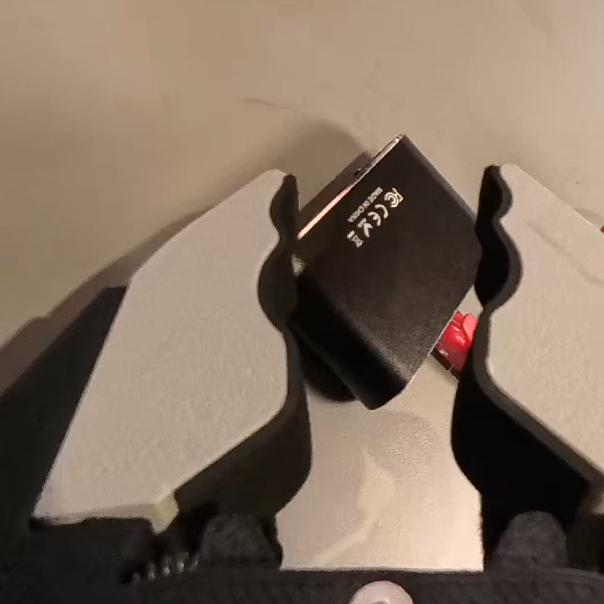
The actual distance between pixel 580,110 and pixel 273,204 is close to 225 millimeters.
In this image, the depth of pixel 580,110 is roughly 265 millimeters.
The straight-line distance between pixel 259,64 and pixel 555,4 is 195 millimeters.
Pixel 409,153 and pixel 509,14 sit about 145 millimeters from each other.
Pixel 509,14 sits 264 millimeters from the camera.
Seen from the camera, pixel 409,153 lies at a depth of 183 millimeters.
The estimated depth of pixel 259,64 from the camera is 197 millimeters.
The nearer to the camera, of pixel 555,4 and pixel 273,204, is pixel 273,204.
